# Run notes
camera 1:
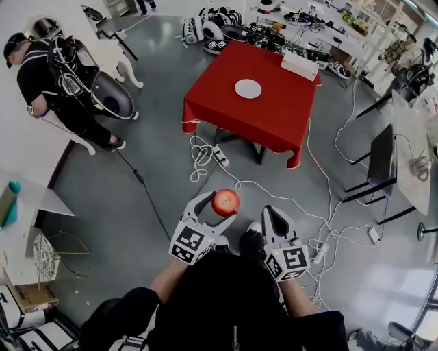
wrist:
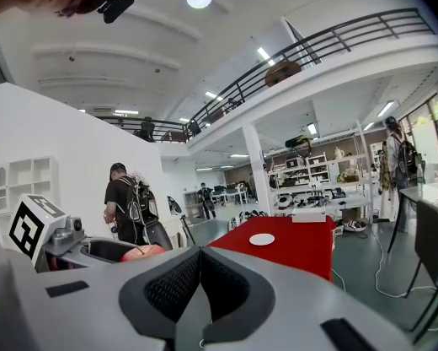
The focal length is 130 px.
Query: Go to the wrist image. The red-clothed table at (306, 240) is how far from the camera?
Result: Roughly 1.9 feet
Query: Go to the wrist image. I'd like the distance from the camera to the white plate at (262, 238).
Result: Roughly 2.4 feet
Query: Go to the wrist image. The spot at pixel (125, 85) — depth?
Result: Roughly 12.8 feet
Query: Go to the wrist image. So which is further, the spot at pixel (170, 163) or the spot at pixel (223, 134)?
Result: The spot at pixel (170, 163)
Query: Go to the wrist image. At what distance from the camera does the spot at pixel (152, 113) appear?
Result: Roughly 20.1 feet
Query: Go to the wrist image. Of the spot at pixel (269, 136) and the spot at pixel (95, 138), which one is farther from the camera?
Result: The spot at pixel (269, 136)
